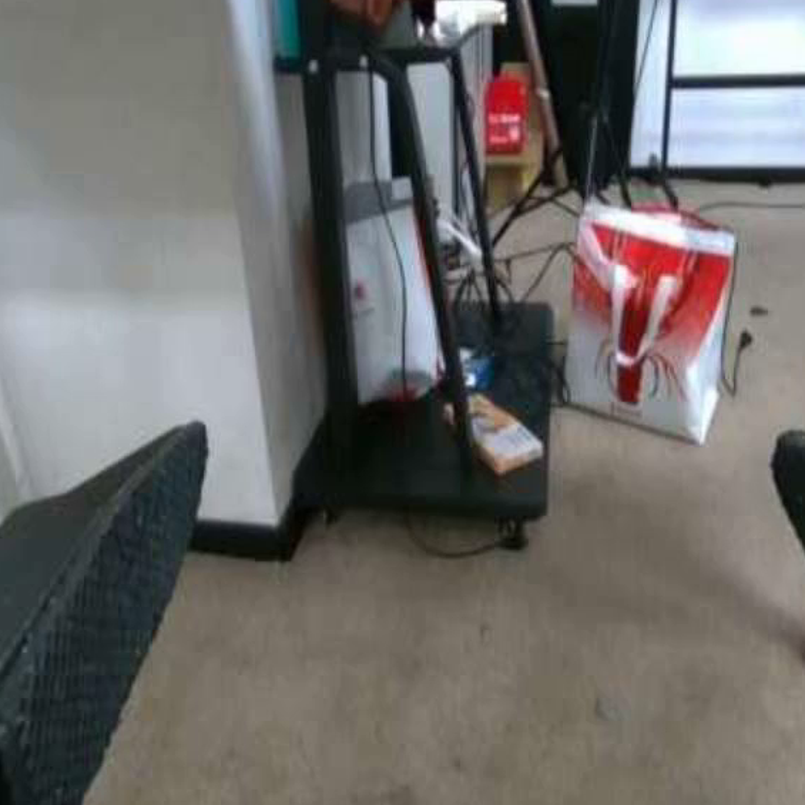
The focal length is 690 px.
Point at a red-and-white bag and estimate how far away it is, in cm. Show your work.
Position in the image: (651, 265)
Edges: (573, 312), (723, 329)
Apparent span = sqrt((723 - 573)^2 + (329 - 312)^2) = 151 px
Actual span ≈ 26.8 cm
Depth = focal length * actual span / apparent span = 690 * 26.8 / 151 = 122.5 cm
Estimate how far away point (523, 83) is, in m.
2.349
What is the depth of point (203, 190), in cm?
88.7
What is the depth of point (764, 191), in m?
2.540
